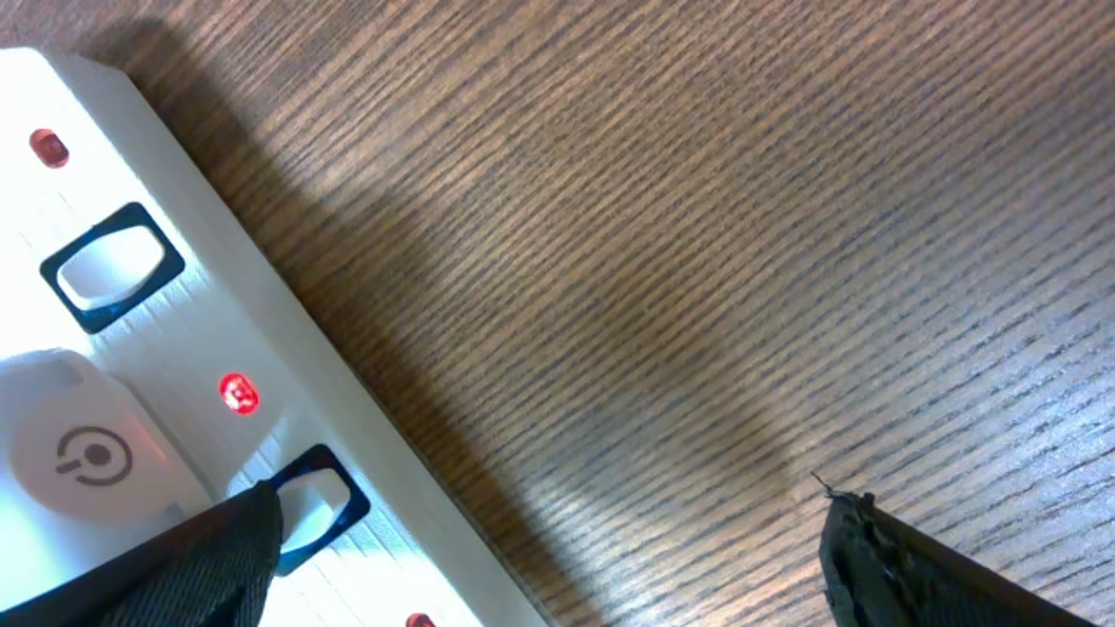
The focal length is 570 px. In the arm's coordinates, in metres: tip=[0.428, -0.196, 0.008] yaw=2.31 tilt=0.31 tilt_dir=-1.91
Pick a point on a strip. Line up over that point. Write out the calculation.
Strip: at (159, 368)
Going straight down, the gripper lands at: (566, 469)
Gap right in the picture ≈ -0.070 m
Gap up in the picture ≈ 0.023 m
Picture right, in the arm's axes = (cos(yaw), sin(yaw)) = (cos(2.31), sin(2.31)) = (-0.674, 0.739)
Picture up, in the arm's axes = (-sin(yaw), cos(yaw)) = (-0.739, -0.674)
Move = gap right · picture right + gap up · picture up = -0.070 · (-0.674, 0.739) + 0.023 · (-0.739, -0.674) = (0.030, -0.067) m
Goal = tip + move = (0.428, -0.196) + (0.030, -0.067) = (0.458, -0.263) m
Length of the move = √(0.030² + (-0.067)²) = 0.073 m
Lined up already (within 0.02 m)? 0.073 ≥ 0.02, so no
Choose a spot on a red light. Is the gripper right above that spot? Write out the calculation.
Red light: at (237, 396)
Going straight down, the gripper lands at: (566, 469)
Gap right in the picture ≈ -0.056 m
Gap up in the picture ≈ 0.019 m
Picture right, in the arm's axes = (cos(yaw), sin(yaw)) = (cos(2.31), sin(2.31)) = (-0.674, 0.739)
Picture up, in the arm's axes = (-sin(yaw), cos(yaw)) = (-0.739, -0.674)
Move = gap right · picture right + gap up · picture up = -0.056 · (-0.674, 0.739) + 0.019 · (-0.739, -0.674) = (0.024, -0.054) m
Goal = tip + move = (0.428, -0.196) + (0.024, -0.054) = (0.452, -0.250) m
Length of the move = √(0.024² + (-0.054)²) = 0.059 m
Lined up (within 0.02 m)? 0.059 ≥ 0.02, so no
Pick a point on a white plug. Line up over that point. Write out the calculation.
White plug: at (79, 457)
Going straight down, the gripper lands at: (566, 469)
Gap right in the picture ≈ -0.061 m
Gap up in the picture ≈ 0.018 m
Picture right, in the arm's axes = (cos(yaw), sin(yaw)) = (cos(2.31), sin(2.31)) = (-0.674, 0.739)
Picture up, in the arm's axes = (-sin(yaw), cos(yaw)) = (-0.739, -0.674)
Move = gap right · picture right + gap up · picture up = -0.061 · (-0.674, 0.739) + 0.018 · (-0.739, -0.674) = (0.028, -0.057) m
Goal = tip + move = (0.428, -0.196) + (0.028, -0.057) = (0.456, -0.253) m
Length of the move = √(0.028² + (-0.057)²) = 0.064 m
Lined up already (within 0.02 m)? 0.064 ≥ 0.02, so no
